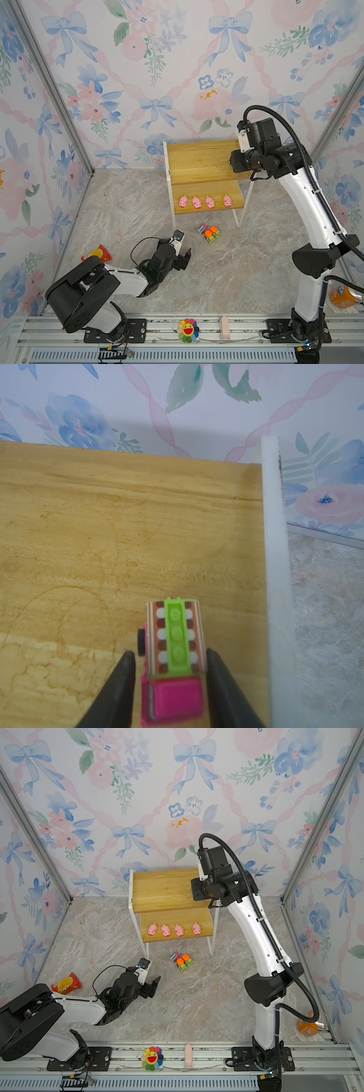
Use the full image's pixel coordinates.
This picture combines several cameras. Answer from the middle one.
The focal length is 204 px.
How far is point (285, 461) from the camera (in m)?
0.386
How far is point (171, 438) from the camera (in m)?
0.410
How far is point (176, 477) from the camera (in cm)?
15.9
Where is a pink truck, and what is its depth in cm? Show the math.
Location: (173, 698)
Edges: (145, 663), (205, 660)
Apparent size = sqrt((205 - 145)^2 + (663 - 660)^2) = 60 px
Real size: about 2.6 cm
Distance from the camera = focal length * real size / apparent size = 204 * 2.6 / 60 = 8.8 cm
